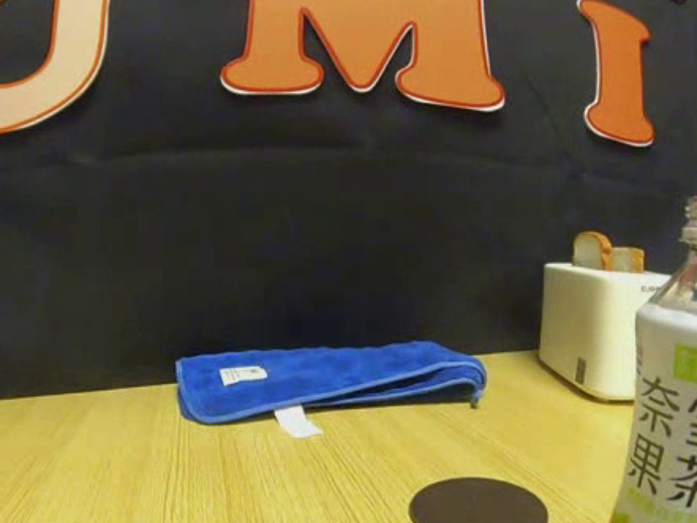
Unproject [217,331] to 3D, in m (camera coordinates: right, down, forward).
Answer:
(-0.168, 0.098, 0.628)

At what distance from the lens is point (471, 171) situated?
68.0cm

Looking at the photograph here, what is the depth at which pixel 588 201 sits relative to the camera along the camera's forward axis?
0.674 metres

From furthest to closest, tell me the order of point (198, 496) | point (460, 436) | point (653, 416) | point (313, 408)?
point (313, 408) > point (460, 436) > point (198, 496) > point (653, 416)

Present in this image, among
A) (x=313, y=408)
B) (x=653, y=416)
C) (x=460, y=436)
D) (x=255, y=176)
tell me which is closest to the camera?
(x=653, y=416)

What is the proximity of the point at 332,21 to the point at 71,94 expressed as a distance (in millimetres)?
340

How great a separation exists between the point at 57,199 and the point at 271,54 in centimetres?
33.0

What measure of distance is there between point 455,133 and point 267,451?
0.521 metres

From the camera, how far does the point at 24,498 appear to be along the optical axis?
0.981ft

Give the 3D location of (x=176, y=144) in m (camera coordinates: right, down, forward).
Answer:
(-0.200, -0.171, 0.579)

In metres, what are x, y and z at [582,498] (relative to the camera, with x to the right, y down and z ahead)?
(0.177, 0.180, 0.301)

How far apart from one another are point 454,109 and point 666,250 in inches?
15.31

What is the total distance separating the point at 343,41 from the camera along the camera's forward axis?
0.619m

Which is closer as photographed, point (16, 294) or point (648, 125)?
point (16, 294)

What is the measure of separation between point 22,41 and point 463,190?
625 mm

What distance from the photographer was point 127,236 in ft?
1.889

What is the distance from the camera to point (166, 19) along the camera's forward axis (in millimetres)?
550

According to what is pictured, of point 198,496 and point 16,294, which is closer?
point 198,496

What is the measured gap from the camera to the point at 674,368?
127mm

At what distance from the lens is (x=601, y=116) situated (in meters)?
0.655

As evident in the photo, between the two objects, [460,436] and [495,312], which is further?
[495,312]

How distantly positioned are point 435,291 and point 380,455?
346mm

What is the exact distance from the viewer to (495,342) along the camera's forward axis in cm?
72.2
